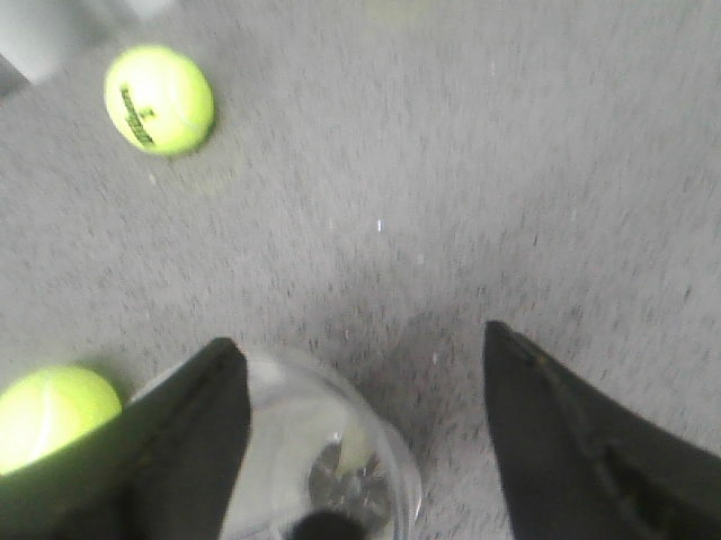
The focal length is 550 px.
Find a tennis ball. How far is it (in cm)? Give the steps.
Location: (159, 95)
Edges: (159, 46), (159, 153)
Apparent size = 153 − 46 = 107 px
Actual size ≈ 6.8 cm
Distance = focal length × actual size ÷ apparent size = 550 × 6.8 ÷ 107 = 35.0 cm
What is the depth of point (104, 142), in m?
0.419
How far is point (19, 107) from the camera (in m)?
0.443
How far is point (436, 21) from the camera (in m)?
0.411
